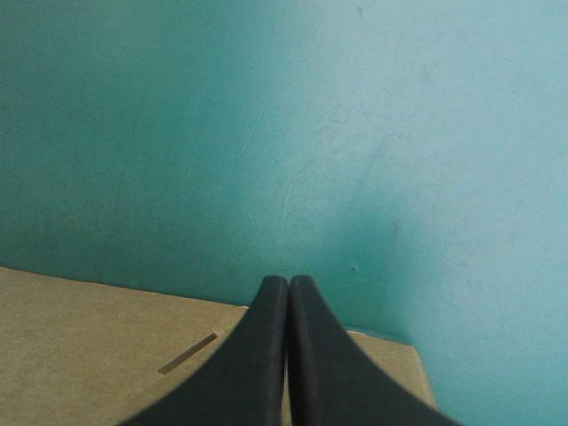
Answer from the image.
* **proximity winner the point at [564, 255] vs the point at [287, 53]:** point at [564, 255]
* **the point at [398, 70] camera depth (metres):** 0.289
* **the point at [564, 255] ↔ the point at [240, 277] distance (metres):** 0.202
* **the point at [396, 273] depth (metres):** 0.282
